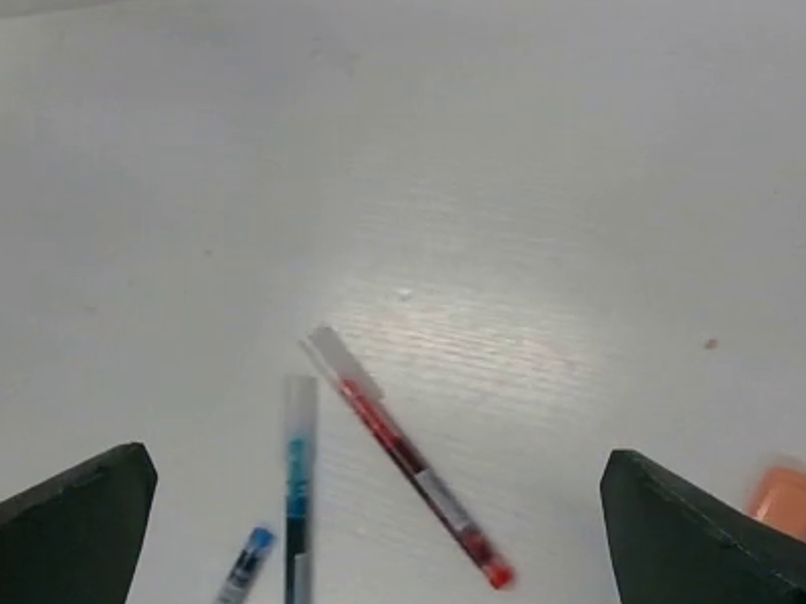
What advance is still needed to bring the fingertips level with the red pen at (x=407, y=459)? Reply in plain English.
Projected onto the approach axis, the distance from the fingertips to the red pen at (x=407, y=459) comes to 4 in.
